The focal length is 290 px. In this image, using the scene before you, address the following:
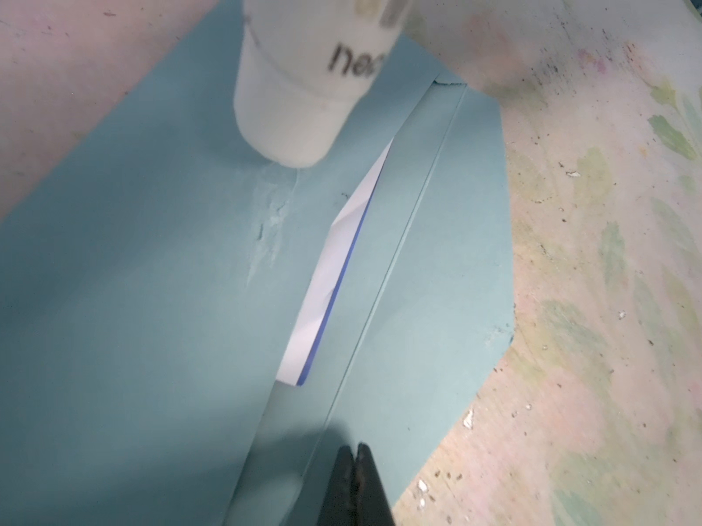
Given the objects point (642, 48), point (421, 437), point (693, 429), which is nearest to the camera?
point (421, 437)

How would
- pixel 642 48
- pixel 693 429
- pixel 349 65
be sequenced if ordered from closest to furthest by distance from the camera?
pixel 349 65
pixel 693 429
pixel 642 48

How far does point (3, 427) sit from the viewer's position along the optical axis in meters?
0.07

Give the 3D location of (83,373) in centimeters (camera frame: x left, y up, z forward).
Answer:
(7.5, -2.9, 8.1)

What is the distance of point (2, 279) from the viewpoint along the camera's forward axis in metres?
0.08

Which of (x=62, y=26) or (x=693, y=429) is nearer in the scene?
(x=62, y=26)

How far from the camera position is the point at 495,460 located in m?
0.11

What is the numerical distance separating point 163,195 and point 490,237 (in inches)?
5.33

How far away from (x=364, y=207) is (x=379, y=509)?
0.09 m

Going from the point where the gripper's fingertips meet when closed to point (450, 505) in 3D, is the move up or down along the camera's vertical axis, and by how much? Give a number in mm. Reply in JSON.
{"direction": "down", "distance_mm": 24}

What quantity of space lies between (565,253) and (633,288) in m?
0.05

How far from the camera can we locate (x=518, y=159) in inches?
6.54

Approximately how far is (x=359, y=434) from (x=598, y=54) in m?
0.29

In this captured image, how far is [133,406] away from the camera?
82mm

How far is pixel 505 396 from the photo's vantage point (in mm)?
121

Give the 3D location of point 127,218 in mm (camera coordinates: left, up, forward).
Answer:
(71, 13, 96)

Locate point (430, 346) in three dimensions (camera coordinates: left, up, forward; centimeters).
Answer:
(-3.2, -3.2, 11.6)

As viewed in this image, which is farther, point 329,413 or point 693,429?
point 693,429

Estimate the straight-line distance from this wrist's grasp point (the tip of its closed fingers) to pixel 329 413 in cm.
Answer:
1.4

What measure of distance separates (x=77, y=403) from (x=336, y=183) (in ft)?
0.34

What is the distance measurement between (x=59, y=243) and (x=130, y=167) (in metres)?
0.03

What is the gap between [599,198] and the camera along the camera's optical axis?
18.0 cm

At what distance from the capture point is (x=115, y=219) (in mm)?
95

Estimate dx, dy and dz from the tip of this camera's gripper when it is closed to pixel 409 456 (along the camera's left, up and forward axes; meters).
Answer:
(-0.022, -0.007, 0.012)

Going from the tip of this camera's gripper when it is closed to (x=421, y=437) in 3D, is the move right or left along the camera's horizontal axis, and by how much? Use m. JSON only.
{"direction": "right", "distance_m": 0.027}

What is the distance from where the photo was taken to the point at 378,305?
112mm

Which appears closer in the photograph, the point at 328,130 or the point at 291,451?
the point at 328,130
